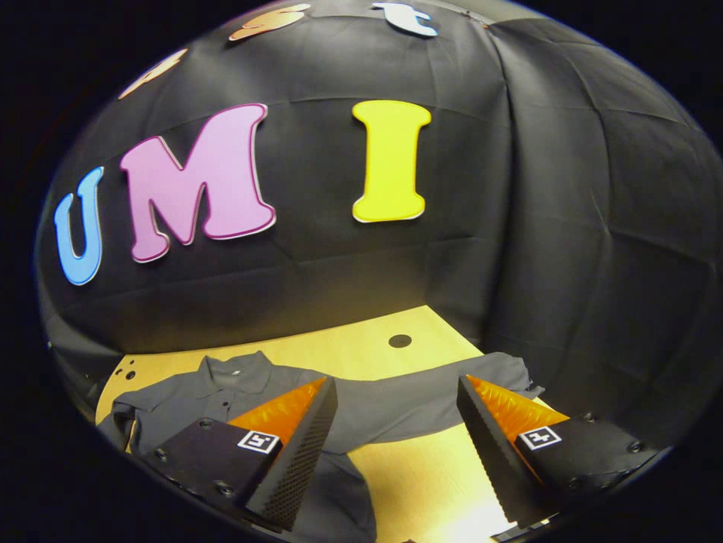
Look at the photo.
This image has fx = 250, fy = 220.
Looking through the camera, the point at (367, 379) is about 44.3 cm away.
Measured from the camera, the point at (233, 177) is 39.7 cm away.
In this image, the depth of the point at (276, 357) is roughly 53.4 cm.
